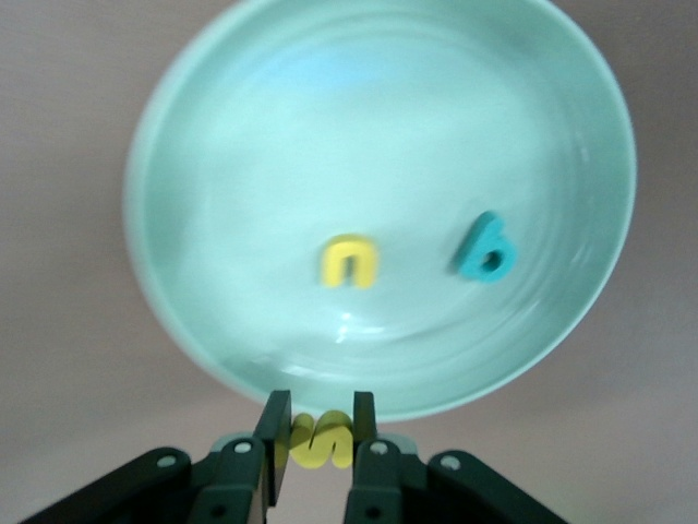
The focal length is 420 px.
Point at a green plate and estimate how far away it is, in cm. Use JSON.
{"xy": [219, 164], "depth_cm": 16.9}
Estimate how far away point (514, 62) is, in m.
0.155
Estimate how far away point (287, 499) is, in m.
0.297
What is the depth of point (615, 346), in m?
0.241
